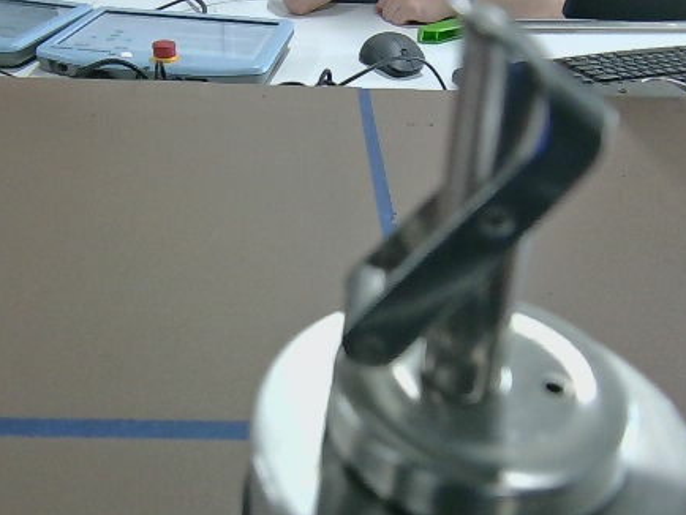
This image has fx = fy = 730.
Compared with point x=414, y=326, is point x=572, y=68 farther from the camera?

yes

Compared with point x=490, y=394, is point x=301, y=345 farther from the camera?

yes

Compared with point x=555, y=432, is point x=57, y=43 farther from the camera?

yes

